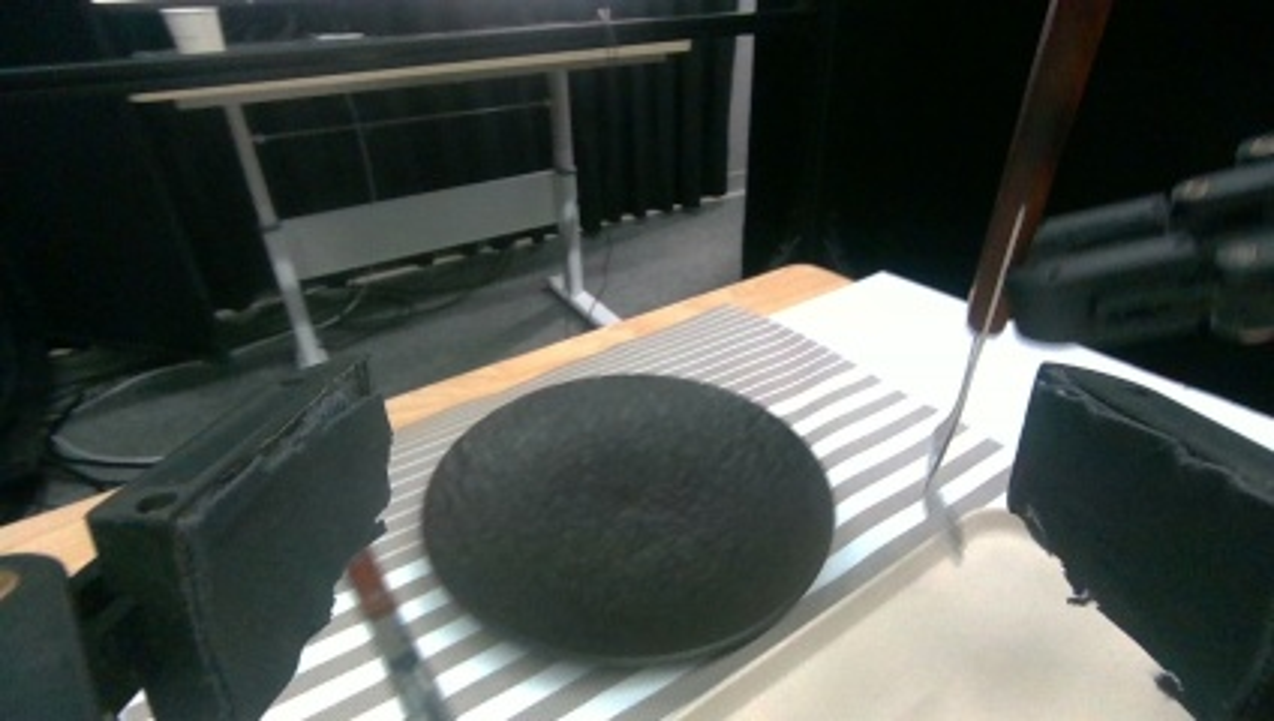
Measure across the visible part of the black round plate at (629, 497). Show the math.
Real span ~ 19.9 cm
Edges: (425, 519), (830, 519)
Span in pixels = 830 - 425 = 405 px
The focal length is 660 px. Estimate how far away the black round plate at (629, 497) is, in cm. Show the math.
Distance = focal length * real span / span in pixels = 660 * 19.9 / 405 = 32.4 cm
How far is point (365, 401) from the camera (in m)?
0.087
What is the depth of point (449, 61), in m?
1.038
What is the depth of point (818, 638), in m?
0.276
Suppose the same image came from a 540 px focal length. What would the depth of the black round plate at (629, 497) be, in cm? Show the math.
Distance = focal length * real span / span in pixels = 540 * 19.9 / 405 = 26.5 cm
